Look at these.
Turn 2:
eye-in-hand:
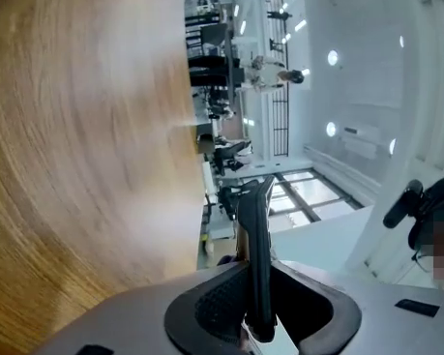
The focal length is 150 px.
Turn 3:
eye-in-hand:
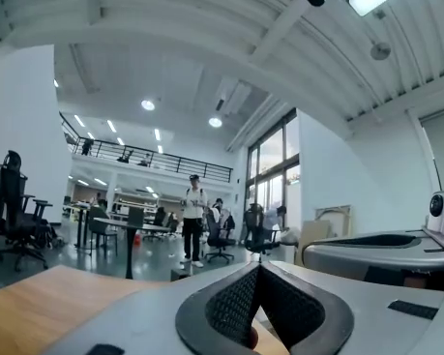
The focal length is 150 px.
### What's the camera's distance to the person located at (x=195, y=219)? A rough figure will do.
277 centimeters.

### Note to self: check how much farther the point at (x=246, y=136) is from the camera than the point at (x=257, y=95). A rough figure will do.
150 centimeters.

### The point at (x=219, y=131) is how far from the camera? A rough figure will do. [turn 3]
712 centimeters.

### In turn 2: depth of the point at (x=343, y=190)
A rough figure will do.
396 centimeters.

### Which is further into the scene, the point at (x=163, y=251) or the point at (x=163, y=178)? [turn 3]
The point at (x=163, y=178).

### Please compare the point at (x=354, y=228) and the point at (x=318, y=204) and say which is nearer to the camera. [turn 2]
The point at (x=354, y=228).

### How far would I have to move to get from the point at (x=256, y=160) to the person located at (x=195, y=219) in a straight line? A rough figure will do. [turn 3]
391 centimeters.

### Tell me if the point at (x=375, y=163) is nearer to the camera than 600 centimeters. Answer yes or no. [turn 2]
Yes.

